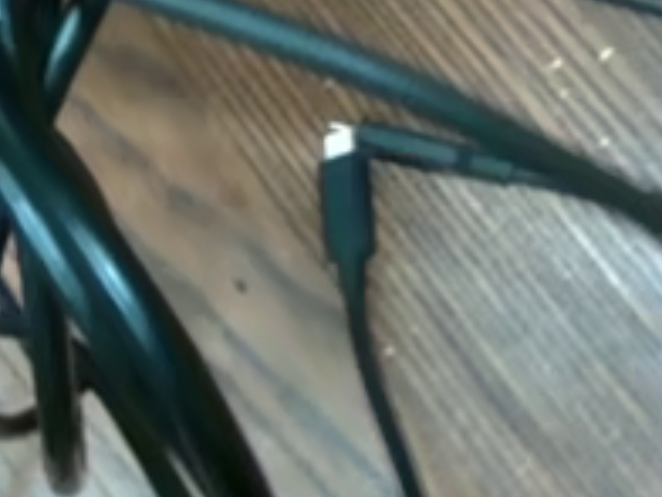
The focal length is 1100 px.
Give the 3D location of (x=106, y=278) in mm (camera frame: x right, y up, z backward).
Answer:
(-21, -3, -99)

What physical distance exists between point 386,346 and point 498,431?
0.029 meters

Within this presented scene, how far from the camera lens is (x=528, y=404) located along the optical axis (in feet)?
0.789

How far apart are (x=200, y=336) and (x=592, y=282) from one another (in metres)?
0.089

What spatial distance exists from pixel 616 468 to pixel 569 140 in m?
0.069

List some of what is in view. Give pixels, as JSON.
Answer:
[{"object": "cables", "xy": [96, 309]}]

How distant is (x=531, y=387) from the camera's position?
241 millimetres

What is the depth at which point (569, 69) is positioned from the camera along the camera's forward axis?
248 millimetres

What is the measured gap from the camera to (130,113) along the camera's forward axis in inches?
10.70

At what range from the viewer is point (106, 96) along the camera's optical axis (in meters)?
0.274

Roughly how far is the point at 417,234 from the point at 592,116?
46 mm

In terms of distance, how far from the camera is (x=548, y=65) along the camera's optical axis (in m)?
0.250

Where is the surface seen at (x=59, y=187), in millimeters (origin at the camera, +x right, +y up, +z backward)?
(-26, 6, -101)

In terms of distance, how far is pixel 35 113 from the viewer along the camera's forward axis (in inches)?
4.17

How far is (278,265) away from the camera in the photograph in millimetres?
258
